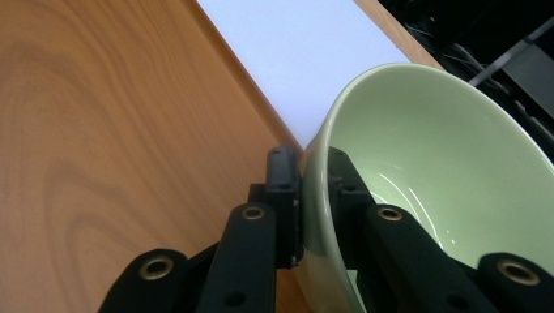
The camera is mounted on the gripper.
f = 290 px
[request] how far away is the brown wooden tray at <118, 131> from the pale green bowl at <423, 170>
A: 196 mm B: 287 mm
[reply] A
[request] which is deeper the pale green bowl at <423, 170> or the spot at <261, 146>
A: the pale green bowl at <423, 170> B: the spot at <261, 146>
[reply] B
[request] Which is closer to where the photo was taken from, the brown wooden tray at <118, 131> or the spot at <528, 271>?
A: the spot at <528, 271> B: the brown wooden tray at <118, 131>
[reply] A
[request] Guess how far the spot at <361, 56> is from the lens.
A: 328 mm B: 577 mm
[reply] A
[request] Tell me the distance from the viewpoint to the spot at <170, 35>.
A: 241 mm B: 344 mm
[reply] A
